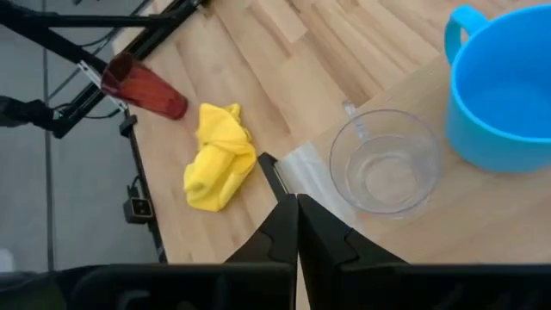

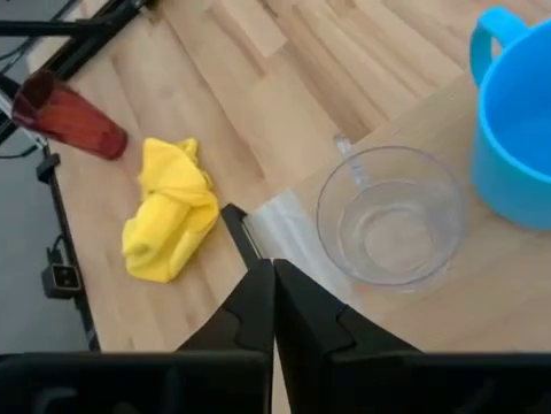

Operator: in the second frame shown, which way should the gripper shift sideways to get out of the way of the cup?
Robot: Left.
